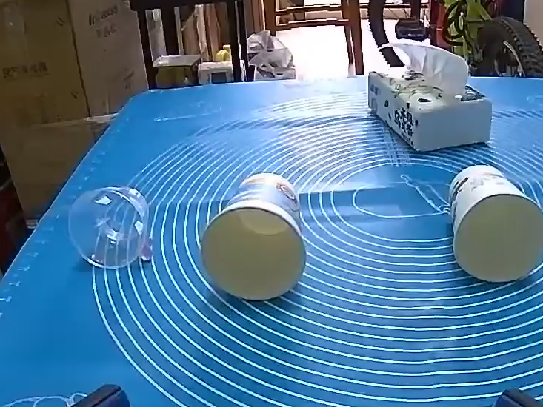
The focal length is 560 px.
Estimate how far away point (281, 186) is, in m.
0.40
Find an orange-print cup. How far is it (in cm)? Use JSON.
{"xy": [252, 245], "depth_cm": 35.0}
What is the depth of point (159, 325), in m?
0.35
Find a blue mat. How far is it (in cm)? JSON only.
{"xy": [389, 369], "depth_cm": 31.7}
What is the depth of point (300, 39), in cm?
232.8
